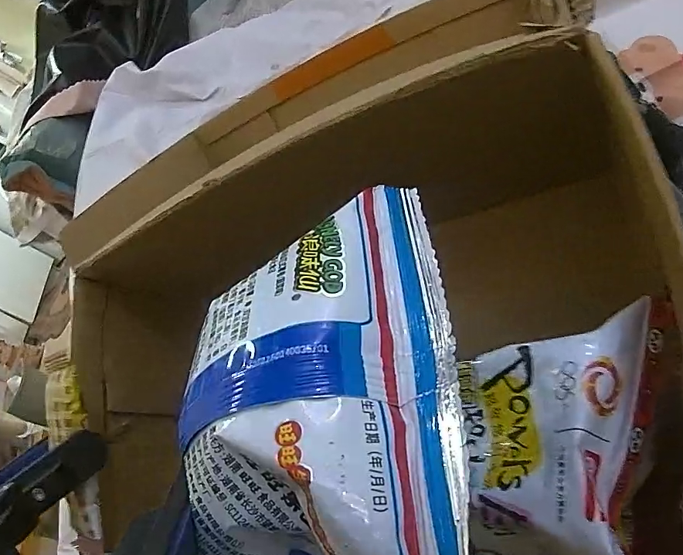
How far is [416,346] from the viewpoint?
0.088m

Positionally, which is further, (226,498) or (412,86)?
(412,86)

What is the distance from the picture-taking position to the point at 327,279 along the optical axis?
0.101 metres

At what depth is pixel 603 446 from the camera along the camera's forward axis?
11.4 cm

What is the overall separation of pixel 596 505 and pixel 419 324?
7.5 cm

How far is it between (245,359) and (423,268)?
1.64 inches

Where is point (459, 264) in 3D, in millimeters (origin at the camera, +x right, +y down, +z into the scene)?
(59, -7, 234)

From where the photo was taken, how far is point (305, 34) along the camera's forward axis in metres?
0.611

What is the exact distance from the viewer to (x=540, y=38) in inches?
5.03

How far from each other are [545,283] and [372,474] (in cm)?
16.4

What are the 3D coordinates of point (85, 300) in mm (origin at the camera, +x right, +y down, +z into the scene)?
(-149, 9, 250)

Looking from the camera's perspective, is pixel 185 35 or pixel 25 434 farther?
pixel 25 434

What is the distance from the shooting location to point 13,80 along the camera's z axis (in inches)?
92.81

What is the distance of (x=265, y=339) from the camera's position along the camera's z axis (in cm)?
9.7

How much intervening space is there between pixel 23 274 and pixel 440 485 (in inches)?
112.77

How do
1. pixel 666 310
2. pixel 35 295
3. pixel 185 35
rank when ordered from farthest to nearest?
pixel 35 295 > pixel 185 35 > pixel 666 310

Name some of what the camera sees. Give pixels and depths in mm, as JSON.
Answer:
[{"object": "box", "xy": [580, 165], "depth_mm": 193}]

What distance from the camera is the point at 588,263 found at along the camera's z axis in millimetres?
199
